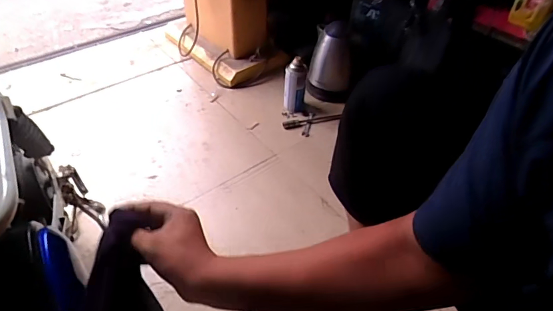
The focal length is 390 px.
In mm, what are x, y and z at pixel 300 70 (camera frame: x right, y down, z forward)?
(73, -255, 1170)

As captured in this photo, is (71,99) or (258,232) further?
(71,99)

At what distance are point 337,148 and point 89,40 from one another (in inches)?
53.69

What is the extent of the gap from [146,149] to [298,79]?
0.49 meters

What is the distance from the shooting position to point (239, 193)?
1001 millimetres

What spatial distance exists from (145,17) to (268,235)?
1256mm

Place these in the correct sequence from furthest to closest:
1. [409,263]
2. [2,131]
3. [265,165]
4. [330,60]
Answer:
[330,60] > [265,165] > [2,131] > [409,263]

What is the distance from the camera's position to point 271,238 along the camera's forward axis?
37.08 inches

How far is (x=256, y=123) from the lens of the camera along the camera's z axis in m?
1.20

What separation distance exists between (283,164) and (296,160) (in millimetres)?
41

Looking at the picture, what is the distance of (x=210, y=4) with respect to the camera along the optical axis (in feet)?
4.80

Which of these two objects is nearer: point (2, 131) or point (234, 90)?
point (2, 131)

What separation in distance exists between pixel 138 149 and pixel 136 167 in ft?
0.21

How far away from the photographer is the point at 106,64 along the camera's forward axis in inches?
54.88

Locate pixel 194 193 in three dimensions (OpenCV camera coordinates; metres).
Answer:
(-0.209, 0.096, 0.997)

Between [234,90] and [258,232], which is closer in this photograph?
[258,232]

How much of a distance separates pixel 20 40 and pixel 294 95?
115.6 cm

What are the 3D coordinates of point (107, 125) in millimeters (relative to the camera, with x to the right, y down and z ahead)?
(-509, -89, 1177)

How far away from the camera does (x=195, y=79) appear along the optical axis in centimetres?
136.4

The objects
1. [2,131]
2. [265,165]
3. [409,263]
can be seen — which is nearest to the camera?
[409,263]

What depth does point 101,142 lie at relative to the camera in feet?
3.67

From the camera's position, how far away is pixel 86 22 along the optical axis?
168.1 centimetres

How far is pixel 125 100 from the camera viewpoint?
128.1cm
